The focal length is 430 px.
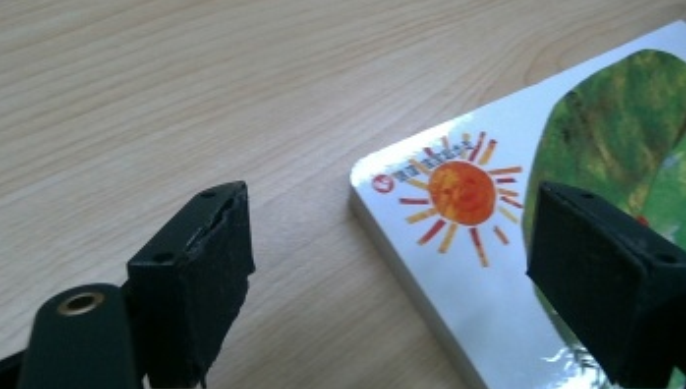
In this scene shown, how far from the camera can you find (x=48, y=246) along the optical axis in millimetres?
125

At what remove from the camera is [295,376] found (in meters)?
0.113

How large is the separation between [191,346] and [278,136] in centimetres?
9.6

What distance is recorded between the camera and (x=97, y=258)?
12.5cm

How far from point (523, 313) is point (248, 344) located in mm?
75

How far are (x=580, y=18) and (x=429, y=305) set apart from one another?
17.8cm

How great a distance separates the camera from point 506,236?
0.417ft

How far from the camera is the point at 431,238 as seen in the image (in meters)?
0.124

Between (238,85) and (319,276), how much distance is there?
3.23 inches

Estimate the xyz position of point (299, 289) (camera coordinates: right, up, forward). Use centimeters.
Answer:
(-1.3, -2.8, 12.6)

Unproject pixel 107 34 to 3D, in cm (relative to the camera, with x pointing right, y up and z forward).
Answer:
(-9.5, 6.4, 17.0)

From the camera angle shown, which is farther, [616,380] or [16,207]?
[16,207]

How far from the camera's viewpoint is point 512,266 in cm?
12.2

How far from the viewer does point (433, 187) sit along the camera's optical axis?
0.437ft

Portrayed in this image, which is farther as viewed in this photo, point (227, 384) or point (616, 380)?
point (227, 384)

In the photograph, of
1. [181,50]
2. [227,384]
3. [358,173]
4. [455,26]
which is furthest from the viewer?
[455,26]

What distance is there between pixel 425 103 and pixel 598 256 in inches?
4.27

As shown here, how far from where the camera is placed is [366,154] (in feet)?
0.501

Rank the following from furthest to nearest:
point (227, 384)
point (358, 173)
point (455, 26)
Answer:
point (455, 26) > point (358, 173) > point (227, 384)

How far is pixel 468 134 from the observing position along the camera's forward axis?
14.5 cm

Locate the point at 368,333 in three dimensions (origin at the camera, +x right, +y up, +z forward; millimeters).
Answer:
(7, -39, 121)

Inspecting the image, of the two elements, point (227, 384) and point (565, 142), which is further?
point (565, 142)
